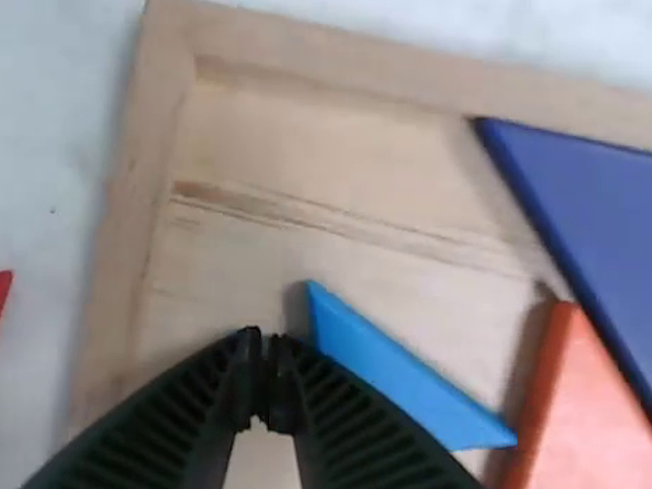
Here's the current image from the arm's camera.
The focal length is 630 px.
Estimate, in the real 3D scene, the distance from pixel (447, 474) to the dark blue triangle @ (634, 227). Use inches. Around 2.2 inches
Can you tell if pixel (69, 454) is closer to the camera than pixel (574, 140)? Yes
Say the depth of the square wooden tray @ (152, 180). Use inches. Around 4.4 inches
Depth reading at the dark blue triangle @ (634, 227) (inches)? Around 4.4 inches
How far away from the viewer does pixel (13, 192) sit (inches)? Around 4.5 inches
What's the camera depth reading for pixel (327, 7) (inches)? Around 4.4 inches
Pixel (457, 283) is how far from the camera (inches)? Around 4.6 inches
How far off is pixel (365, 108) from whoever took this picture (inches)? Around 4.4 inches
